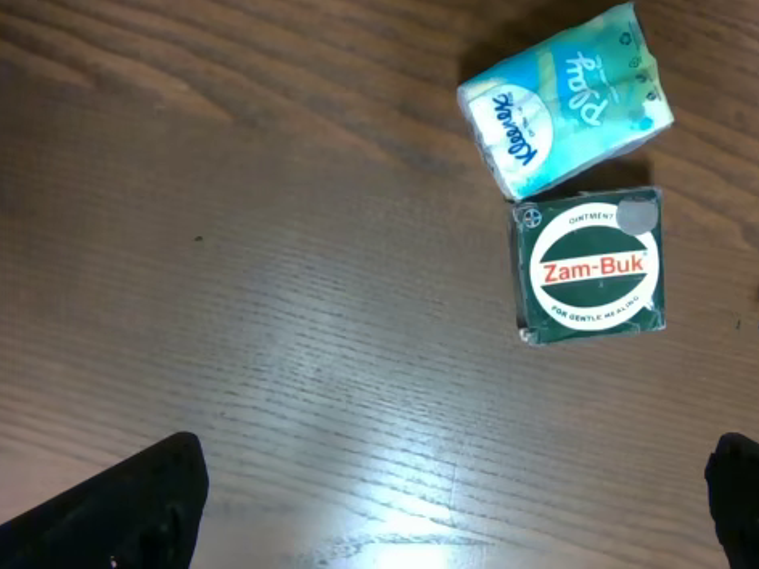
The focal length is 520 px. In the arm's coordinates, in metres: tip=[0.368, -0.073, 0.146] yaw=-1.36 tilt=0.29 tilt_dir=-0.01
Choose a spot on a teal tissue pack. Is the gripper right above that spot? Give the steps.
Teal tissue pack: pixel (565, 105)
Where the gripper would land: (429, 295)
Offset right in the picture ≈ 0.051 m
Offset up in the picture ≈ 0.082 m
Picture right, in the arm's axes = (cos(yaw), sin(yaw)) = (cos(-1.36), sin(-1.36)) = (0.209, -0.978)
Picture up, in the arm's axes = (-sin(yaw), cos(yaw)) = (0.978, 0.209)
Move = offset right * picture right + offset up * picture up = 0.051 * (0.209, -0.978) + 0.082 * (0.978, 0.209) = (0.091, -0.033) m
New position = tip + move = (0.368, -0.073) + (0.091, -0.033) = (0.459, -0.106) m
Distance to move = sqrt(0.091^2 + (-0.033)^2) = 0.097 m
Lined up (within 0.02 m)? 0.097 >= 0.02, so no
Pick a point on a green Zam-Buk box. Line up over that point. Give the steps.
Green Zam-Buk box: pixel (586, 238)
Where the gripper would land: (429, 295)
Offset right in the picture ≈ 0.066 m
Offset up in the picture ≈ 0.029 m
Picture right, in the arm's axes = (cos(yaw), sin(yaw)) = (cos(-1.36), sin(-1.36)) = (0.209, -0.978)
Picture up, in the arm's axes = (-sin(yaw), cos(yaw)) = (0.978, 0.209)
Move = offset right * picture right + offset up * picture up = 0.066 * (0.209, -0.978) + 0.029 * (0.978, 0.209) = (0.042, -0.058) m
New position = tip + move = (0.368, -0.073) + (0.042, -0.058) = (0.410, -0.131) m
Distance to move = sqrt(0.042^2 + (-0.058)^2) = 0.072 m
Lined up to begin with (within 0.02 m)? 0.072 >= 0.02, so no
